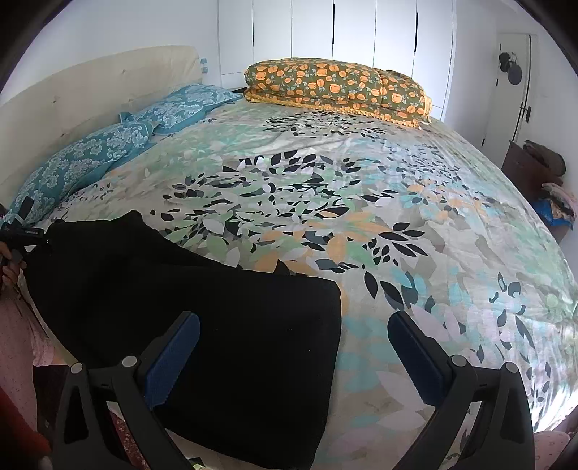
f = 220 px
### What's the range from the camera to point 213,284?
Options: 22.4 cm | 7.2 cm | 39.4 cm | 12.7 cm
22.4 cm

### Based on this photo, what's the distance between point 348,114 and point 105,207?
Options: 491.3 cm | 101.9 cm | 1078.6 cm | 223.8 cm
101.9 cm

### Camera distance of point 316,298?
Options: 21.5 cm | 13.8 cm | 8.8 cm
21.5 cm

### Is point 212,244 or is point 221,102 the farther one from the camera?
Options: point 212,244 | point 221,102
point 221,102

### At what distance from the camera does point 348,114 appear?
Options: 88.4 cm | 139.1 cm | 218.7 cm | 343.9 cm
88.4 cm

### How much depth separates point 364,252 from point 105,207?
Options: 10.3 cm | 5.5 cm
10.3 cm

